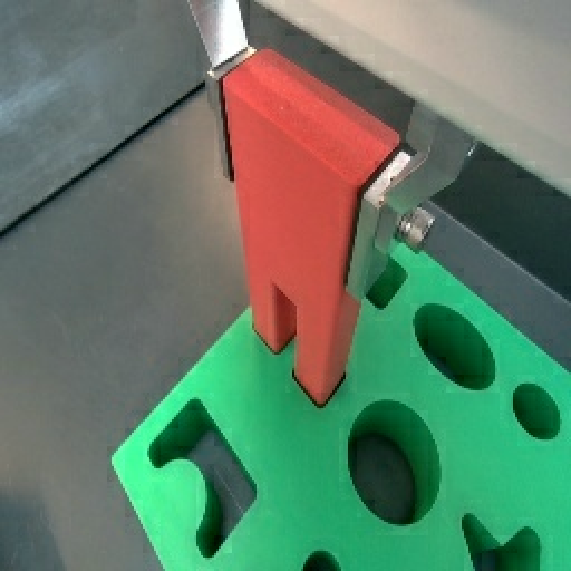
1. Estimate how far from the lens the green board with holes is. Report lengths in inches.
The distance from the camera to the green board with holes is 7.9 in.
